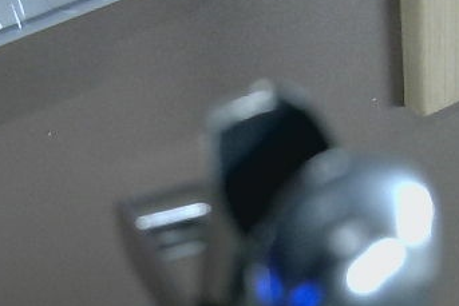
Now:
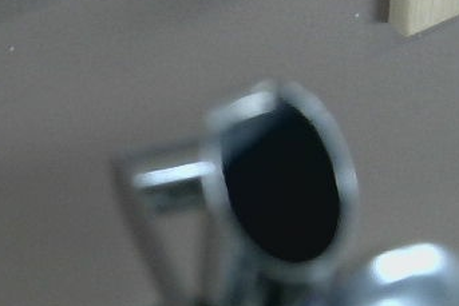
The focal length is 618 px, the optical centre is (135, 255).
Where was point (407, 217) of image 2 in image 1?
[443, 303]
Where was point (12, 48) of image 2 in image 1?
[50, 133]
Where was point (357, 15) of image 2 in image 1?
[375, 99]
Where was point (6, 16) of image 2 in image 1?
[45, 103]
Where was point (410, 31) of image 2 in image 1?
[427, 111]
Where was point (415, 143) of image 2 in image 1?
[443, 225]
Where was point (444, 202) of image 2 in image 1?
out of view
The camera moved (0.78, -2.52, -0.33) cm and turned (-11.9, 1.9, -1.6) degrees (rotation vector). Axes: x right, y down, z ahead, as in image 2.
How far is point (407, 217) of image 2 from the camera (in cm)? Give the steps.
Match in image 1: (443, 303)
Lens distortion: small
Without the rotation = (443, 303) rotated by (11.9, -1.9, 1.6) degrees = (419, 183)
Shift in y = 183 - 217 = -34 px
Pixels from centre = 183 - 255 = -72 px
Depth = (focal length * move down - pixels from centre * move ahead) / shift = (618 * (-2.52) - (-72) * (-0.33)) / (-34) = (-1557.36 - 23.76) / (-34) = -1581.12 / (-34) = 46.5 cm
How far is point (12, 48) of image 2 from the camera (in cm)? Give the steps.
Match in image 1: (50, 133)
Lens distortion: small
Without the rotation = (50, 133) rotated by (11.9, -1.9, 1.6) degrees = (28, -12)
Shift in y = -12 - 48 = -60 px
Pixels from centre = -12 - 255 = -267 px
Depth = (focal length * move down - pixels from centre * move ahead) / shift = (618 * (-2.52) - (-267) * (-0.33)) / (-60) = (-1557.36 - 88.11) / (-60) = -1645.47 / (-60) = 27.4 cm
